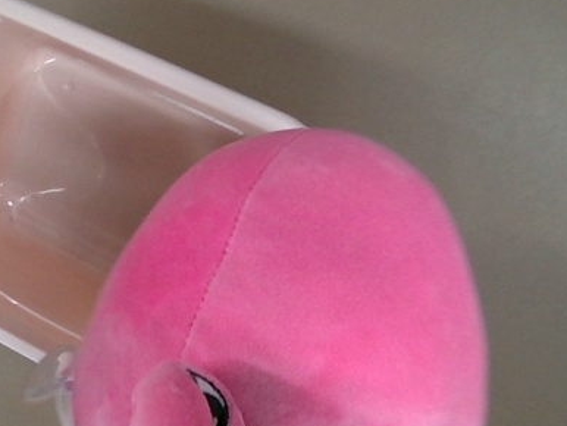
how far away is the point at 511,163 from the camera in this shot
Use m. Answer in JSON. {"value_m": 0.476}
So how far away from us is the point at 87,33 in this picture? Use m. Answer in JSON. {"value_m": 0.363}
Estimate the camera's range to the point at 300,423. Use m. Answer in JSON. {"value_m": 0.165}
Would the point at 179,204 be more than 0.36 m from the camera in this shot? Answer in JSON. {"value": false}
